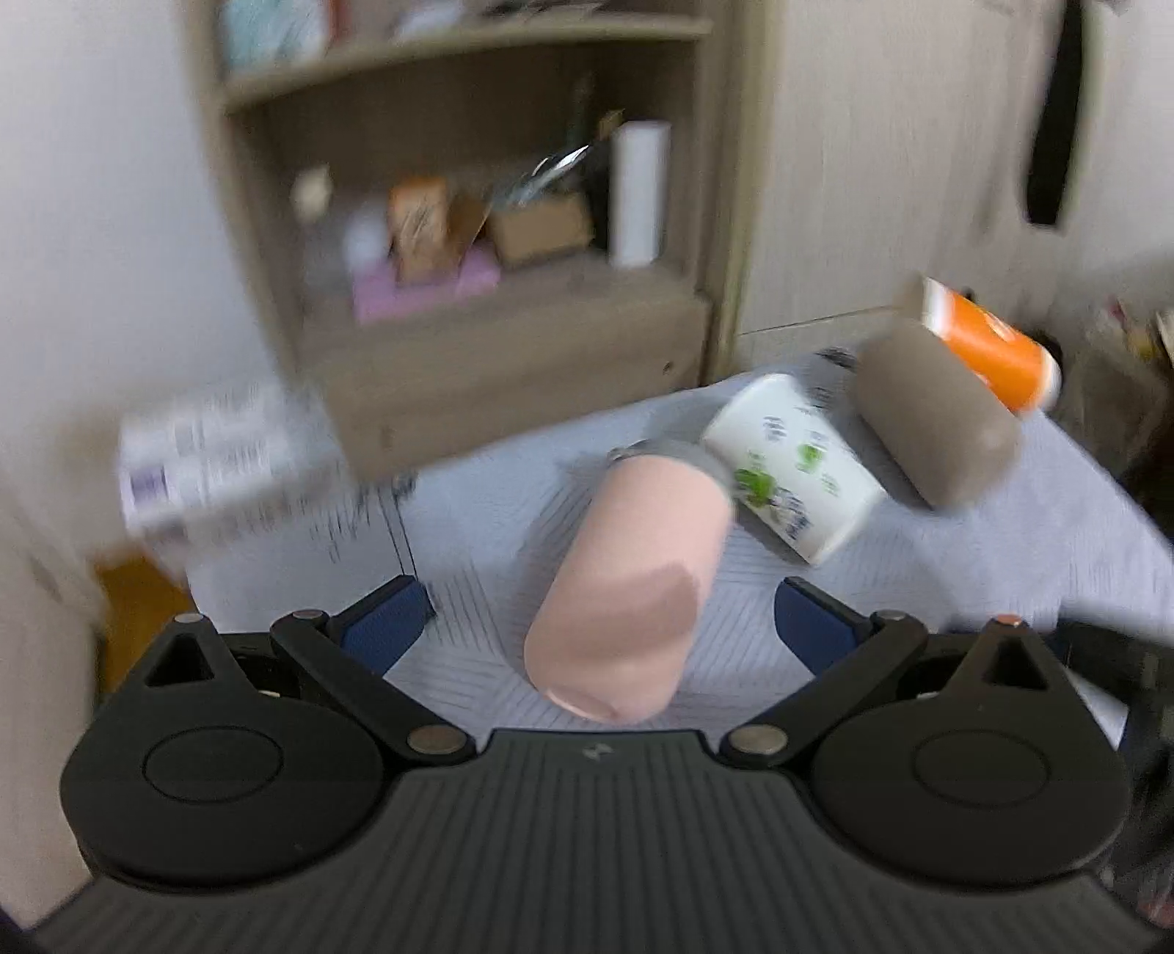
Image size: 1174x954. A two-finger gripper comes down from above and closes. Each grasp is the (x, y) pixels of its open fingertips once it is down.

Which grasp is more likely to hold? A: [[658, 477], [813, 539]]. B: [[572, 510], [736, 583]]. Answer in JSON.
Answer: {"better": "B", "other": "finger_hits_object"}

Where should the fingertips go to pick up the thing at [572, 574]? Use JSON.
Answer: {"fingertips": [[549, 553], [729, 613]]}

